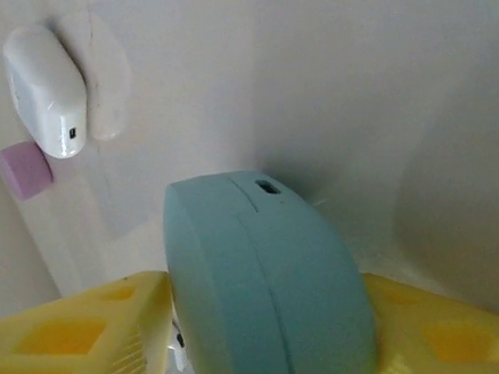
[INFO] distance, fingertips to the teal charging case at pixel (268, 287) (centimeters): 3.0
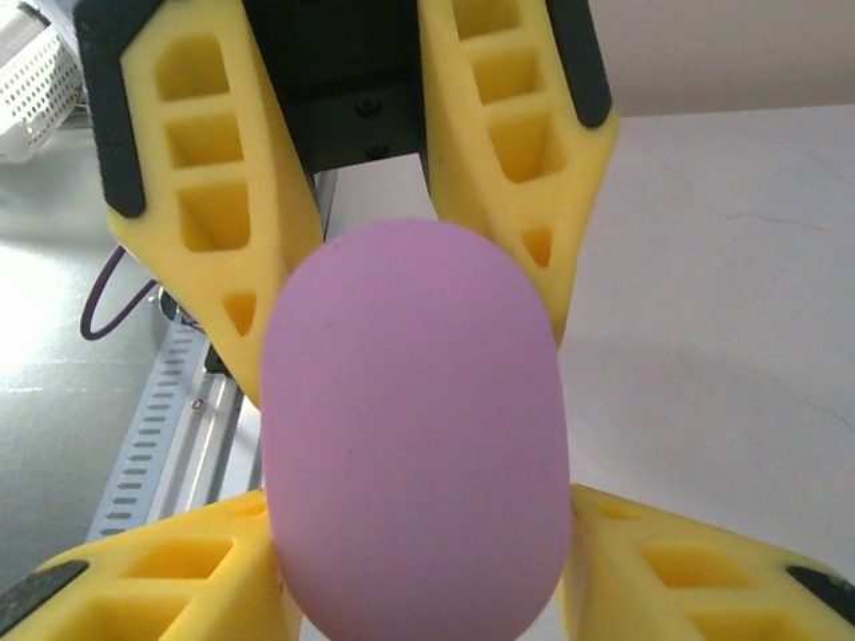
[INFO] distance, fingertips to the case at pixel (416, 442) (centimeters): 3.5
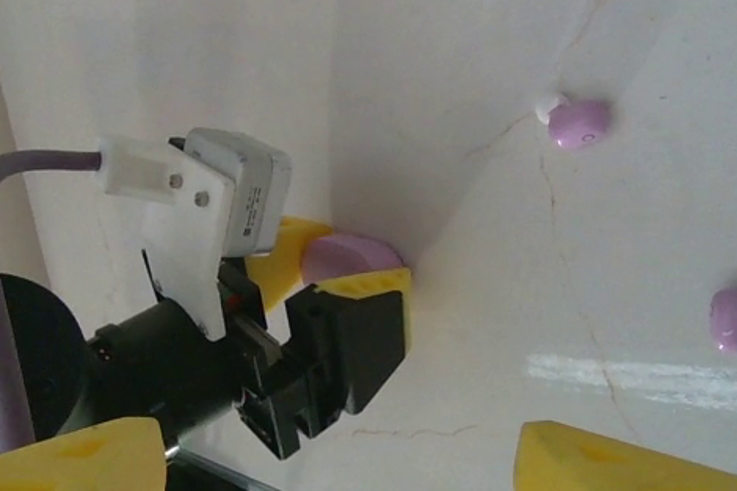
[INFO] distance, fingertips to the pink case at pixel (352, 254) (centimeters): 21.3
